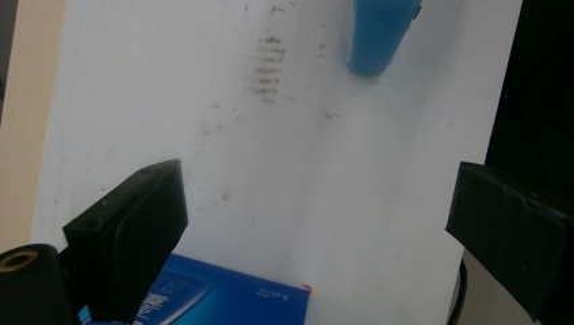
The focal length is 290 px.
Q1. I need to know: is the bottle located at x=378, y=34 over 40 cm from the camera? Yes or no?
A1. no

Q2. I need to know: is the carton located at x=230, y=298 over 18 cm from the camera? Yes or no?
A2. yes

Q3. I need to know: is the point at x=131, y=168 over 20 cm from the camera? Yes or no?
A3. yes

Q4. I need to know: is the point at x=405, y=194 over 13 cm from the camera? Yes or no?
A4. yes

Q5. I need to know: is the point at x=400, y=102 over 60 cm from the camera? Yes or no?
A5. no

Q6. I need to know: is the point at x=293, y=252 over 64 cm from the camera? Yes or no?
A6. no

